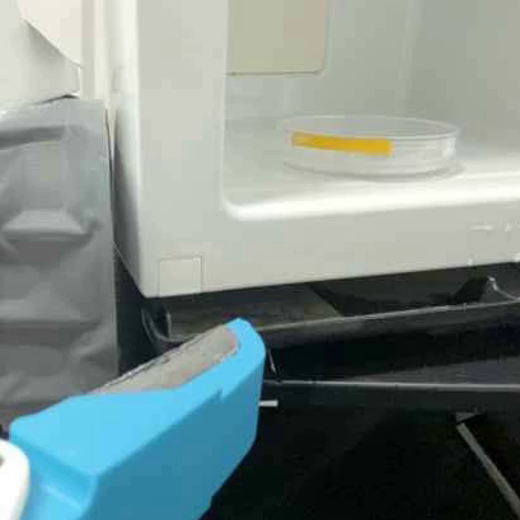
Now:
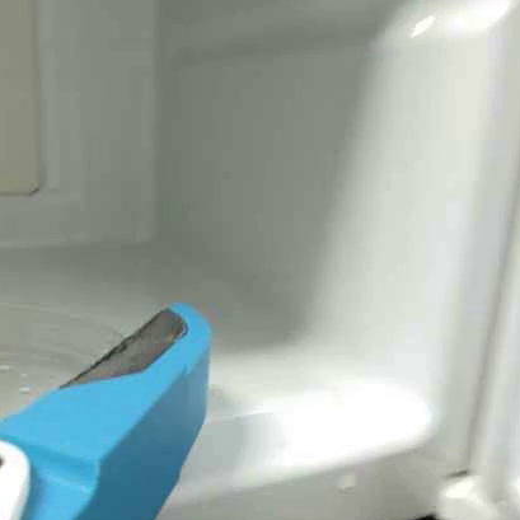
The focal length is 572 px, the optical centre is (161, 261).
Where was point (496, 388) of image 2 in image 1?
out of view
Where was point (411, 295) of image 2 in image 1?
out of view
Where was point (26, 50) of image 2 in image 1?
out of view
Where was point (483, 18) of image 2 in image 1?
out of view
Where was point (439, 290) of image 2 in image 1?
out of view
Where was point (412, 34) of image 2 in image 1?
out of view
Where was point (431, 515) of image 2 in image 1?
out of view
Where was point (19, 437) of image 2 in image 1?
on the gripper
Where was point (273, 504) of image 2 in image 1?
out of view
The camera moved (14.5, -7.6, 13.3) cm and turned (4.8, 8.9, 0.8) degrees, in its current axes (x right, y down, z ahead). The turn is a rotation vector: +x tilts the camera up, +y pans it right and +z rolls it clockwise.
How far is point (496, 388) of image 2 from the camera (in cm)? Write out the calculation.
Same point in image 1: out of view, so can't triangulate
Depth by eye ≈ 17.6 cm
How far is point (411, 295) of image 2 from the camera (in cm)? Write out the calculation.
Same point in image 1: out of view, so can't triangulate
Depth by eye ≈ 19.1 cm
